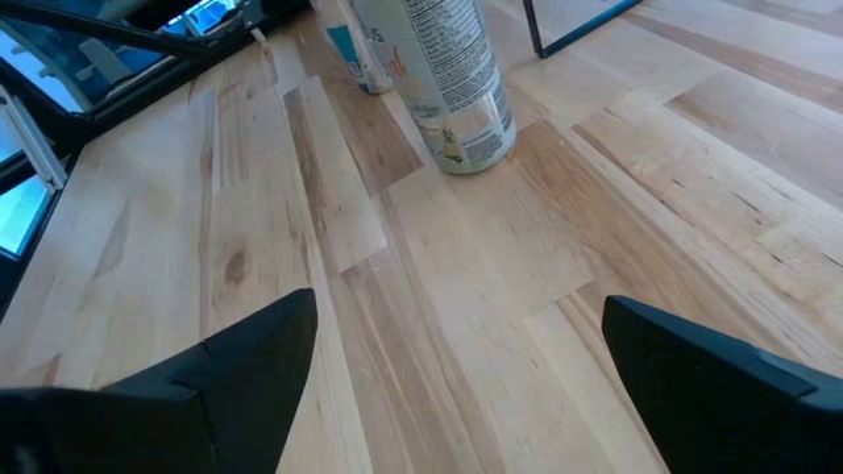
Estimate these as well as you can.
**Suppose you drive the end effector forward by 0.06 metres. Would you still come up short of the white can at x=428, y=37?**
yes

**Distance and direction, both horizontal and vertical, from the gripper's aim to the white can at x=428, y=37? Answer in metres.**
Adjust 0.01 metres left and 0.07 metres up.

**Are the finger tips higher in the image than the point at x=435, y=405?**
Yes.

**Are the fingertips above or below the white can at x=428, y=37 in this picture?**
The fingertips appear below the white can at x=428, y=37 in the picture.

